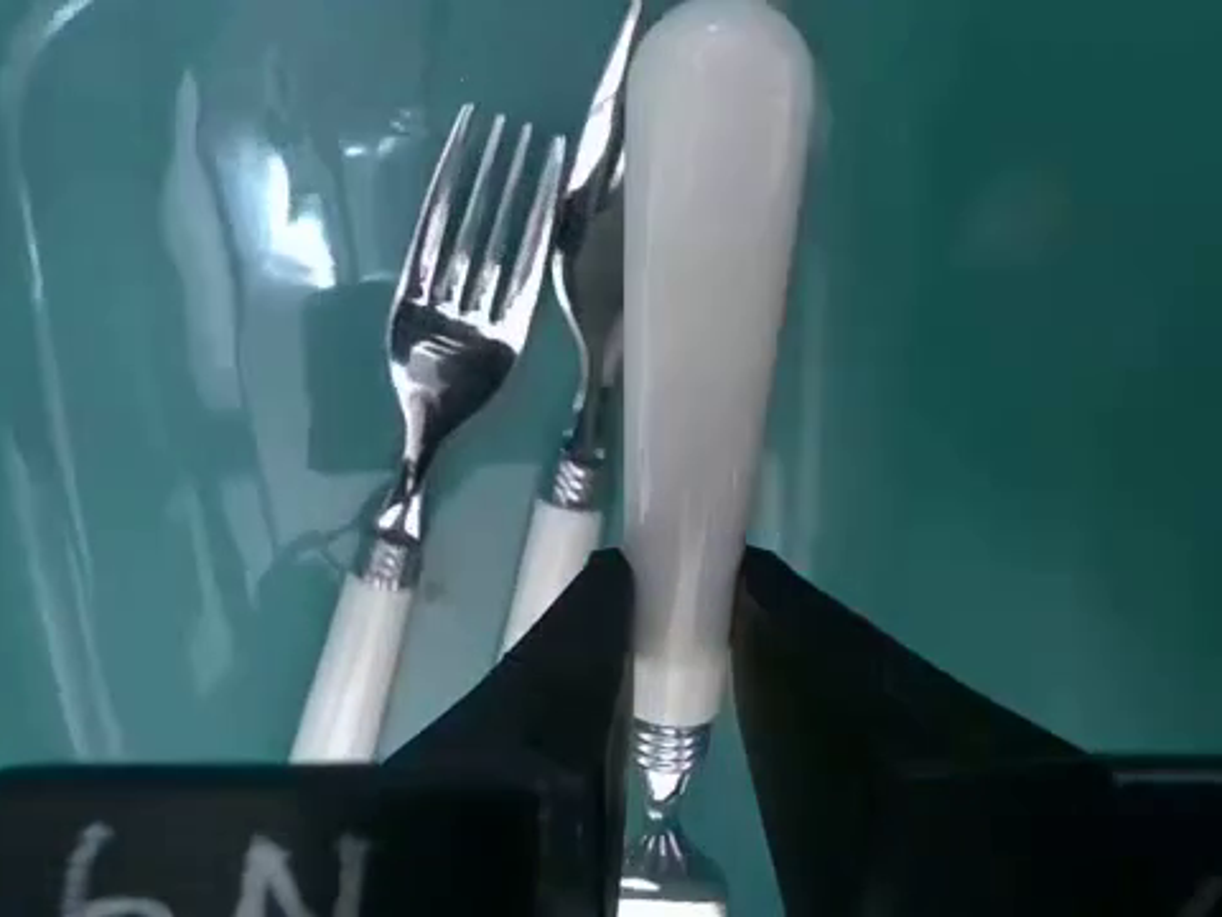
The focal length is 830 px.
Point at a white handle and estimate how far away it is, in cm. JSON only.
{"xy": [337, 734], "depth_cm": 15.7}
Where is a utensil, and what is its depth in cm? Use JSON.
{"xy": [462, 309], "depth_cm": 14.5}
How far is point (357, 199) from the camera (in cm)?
14.3
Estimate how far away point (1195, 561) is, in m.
0.185
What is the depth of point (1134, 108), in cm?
15.4
